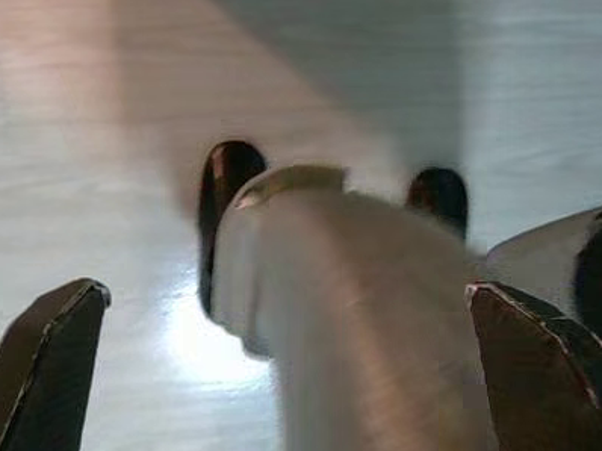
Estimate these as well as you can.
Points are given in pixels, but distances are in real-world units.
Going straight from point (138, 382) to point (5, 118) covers 11.6 inches.
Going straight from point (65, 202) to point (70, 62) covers 5.2 inches.
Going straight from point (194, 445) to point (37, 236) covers 11.0 inches.
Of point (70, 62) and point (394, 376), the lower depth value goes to point (394, 376).
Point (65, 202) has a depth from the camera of 23.0 inches.
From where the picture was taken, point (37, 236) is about 23.0 inches away.
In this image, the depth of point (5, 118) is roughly 22.1 inches.
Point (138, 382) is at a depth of 24.9 inches.
